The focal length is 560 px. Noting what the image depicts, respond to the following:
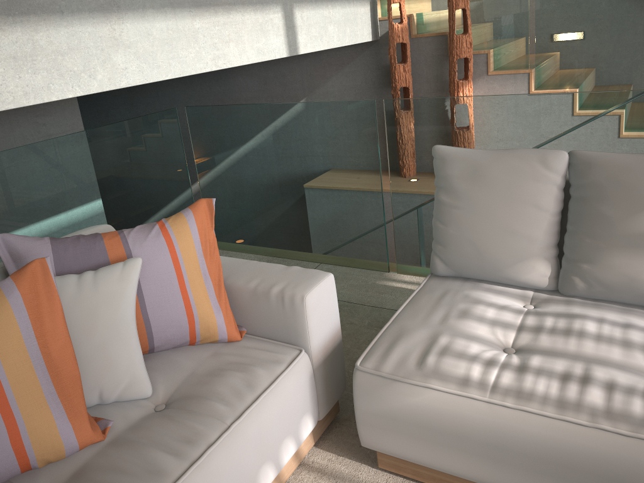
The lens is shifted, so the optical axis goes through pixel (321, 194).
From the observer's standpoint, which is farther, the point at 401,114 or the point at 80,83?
the point at 401,114

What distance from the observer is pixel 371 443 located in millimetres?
1700

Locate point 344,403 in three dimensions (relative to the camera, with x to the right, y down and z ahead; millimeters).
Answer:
(85, 791, 2107)

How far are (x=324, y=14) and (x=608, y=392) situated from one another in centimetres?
329

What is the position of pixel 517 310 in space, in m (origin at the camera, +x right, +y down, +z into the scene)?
(0.66, 0.39, 1.87)

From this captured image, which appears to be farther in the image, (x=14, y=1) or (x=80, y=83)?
(x=80, y=83)

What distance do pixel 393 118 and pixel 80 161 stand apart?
167 cm

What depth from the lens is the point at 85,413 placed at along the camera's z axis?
1432 millimetres

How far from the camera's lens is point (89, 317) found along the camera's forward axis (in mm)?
1570

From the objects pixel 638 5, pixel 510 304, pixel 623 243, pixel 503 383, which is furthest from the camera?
pixel 638 5

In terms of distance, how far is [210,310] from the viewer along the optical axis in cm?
179

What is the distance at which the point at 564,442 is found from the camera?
1365 millimetres

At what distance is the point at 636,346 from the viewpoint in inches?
62.4

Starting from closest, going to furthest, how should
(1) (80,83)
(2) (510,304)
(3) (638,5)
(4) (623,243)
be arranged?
(4) (623,243) → (2) (510,304) → (1) (80,83) → (3) (638,5)

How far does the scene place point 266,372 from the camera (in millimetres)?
1660

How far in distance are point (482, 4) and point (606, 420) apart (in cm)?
380

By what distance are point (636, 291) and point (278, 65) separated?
169 inches

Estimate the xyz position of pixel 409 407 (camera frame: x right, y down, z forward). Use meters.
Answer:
(0.25, 0.60, 1.58)

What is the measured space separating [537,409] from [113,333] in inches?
45.8

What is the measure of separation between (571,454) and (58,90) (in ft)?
7.23

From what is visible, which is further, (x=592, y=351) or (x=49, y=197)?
(x=49, y=197)

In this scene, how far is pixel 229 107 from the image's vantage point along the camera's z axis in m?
3.36

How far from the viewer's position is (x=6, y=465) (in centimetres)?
129
